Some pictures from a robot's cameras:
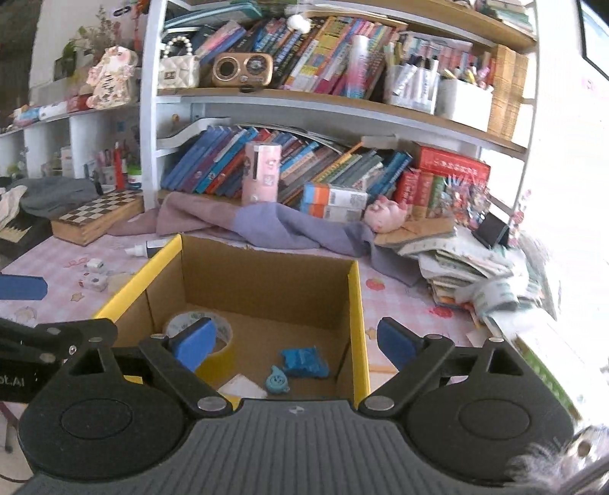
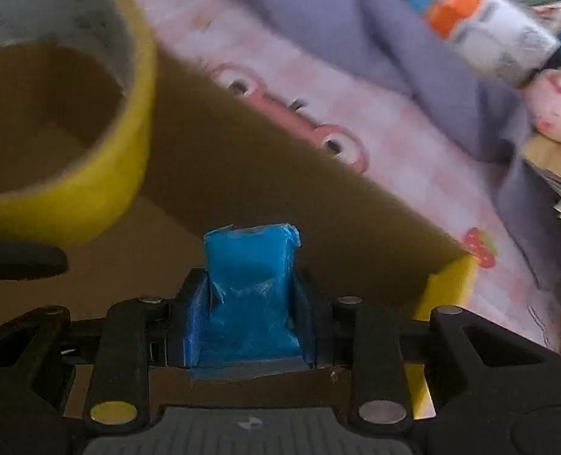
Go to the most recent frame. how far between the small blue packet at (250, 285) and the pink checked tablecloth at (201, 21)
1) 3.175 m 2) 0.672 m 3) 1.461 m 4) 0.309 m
4)
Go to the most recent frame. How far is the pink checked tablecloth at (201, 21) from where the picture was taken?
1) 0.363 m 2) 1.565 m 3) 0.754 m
1)
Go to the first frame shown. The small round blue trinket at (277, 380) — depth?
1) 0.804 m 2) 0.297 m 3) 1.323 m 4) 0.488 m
2)
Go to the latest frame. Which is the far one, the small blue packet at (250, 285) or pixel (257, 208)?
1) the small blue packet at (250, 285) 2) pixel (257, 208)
2)
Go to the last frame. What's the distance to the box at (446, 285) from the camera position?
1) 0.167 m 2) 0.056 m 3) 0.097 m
1)
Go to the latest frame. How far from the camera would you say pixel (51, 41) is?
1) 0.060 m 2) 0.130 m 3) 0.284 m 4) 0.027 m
2)
